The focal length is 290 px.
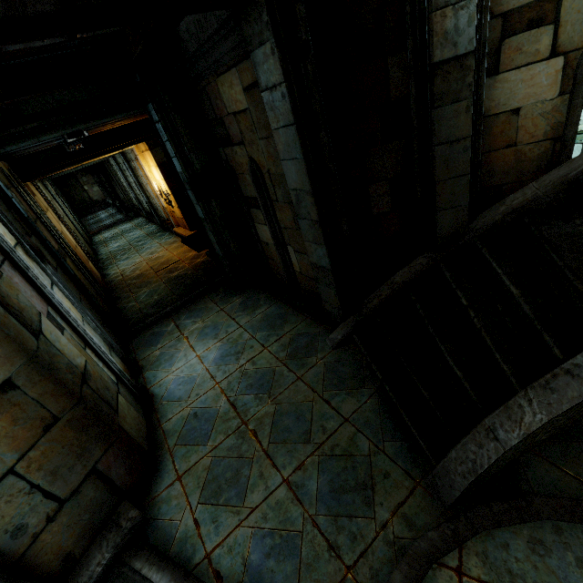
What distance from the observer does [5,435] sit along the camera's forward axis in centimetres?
235

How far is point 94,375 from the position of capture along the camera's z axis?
3361 mm

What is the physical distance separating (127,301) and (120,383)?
4.82m

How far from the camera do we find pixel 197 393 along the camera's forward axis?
4.50m

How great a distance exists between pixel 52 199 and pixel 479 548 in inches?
579

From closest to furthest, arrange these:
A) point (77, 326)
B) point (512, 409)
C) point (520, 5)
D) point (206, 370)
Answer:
1. point (512, 409)
2. point (520, 5)
3. point (77, 326)
4. point (206, 370)

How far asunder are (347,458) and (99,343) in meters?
3.64

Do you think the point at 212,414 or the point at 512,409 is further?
the point at 212,414

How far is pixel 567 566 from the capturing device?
6.83 feet

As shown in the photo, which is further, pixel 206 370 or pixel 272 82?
pixel 206 370

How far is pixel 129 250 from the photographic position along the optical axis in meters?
12.7

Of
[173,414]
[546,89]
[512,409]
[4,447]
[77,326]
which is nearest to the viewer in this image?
[512,409]

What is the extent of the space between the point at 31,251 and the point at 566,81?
6433mm

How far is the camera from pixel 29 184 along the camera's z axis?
8.02 meters

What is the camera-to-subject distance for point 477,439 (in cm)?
237

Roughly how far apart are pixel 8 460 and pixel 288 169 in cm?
382

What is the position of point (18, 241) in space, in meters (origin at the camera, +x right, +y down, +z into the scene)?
(-3.53, -0.64, 3.77)

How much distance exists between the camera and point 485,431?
2324 mm

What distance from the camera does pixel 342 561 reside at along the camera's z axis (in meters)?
2.45

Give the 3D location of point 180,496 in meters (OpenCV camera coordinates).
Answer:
(-1.24, 2.31, 3.27)

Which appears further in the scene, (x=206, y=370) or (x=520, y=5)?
(x=206, y=370)

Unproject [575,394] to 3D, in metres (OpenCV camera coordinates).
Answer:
(1.78, 0.65, 1.83)

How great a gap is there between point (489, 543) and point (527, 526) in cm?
33
